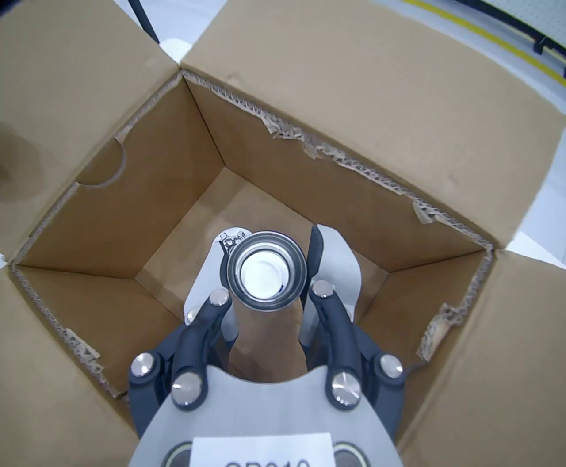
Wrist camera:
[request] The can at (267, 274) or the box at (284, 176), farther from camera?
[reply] That's the box.
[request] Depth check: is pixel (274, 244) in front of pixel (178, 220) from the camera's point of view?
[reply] Yes
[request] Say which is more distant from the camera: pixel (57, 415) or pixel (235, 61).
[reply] Pixel (235, 61) is further away.
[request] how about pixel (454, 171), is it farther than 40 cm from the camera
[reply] No
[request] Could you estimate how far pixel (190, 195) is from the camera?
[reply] 30.8 cm.
